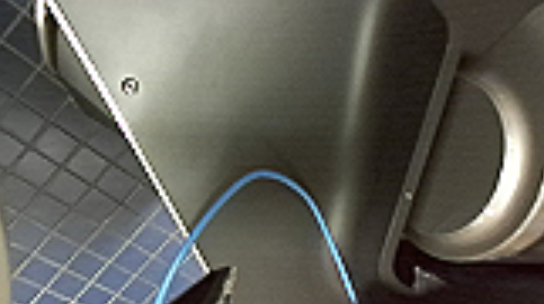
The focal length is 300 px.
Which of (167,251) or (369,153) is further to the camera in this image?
(167,251)

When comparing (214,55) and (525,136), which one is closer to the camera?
(525,136)

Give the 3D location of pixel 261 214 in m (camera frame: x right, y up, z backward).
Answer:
(-0.007, -0.044, -0.210)

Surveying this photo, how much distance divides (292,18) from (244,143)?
0.085 meters

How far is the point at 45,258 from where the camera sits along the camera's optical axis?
0.498 metres

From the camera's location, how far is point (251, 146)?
201 mm

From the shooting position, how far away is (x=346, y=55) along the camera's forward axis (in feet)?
0.674

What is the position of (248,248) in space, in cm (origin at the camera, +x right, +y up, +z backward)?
(-1.7, -6.8, -21.2)

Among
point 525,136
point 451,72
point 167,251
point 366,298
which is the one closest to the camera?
point 525,136

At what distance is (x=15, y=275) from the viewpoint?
0.493 meters

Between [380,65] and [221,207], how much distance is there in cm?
14.2

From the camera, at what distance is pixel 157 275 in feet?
1.806

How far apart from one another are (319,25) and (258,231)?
144mm

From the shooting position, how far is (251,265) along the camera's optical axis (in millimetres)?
214

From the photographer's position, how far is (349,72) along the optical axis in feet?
0.680

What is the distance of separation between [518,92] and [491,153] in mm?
32

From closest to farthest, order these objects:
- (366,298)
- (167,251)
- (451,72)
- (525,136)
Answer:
(525,136) < (451,72) < (366,298) < (167,251)

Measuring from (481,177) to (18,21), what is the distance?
55.2 centimetres

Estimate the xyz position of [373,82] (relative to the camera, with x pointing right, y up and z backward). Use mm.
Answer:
(68, 47, -205)

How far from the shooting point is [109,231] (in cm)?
51.1

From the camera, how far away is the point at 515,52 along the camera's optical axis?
0.512ft

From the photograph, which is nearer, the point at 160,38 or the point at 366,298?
the point at 160,38

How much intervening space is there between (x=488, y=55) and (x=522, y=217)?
89 millimetres
